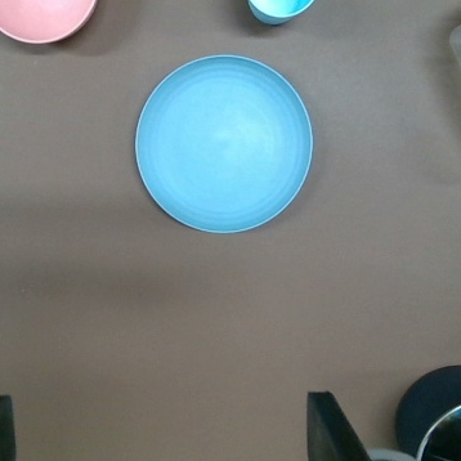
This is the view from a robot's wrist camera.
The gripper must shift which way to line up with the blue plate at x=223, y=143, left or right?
right

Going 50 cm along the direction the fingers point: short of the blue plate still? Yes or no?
no

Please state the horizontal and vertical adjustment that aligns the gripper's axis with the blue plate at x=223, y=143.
right 4.8 cm; up 9.8 cm

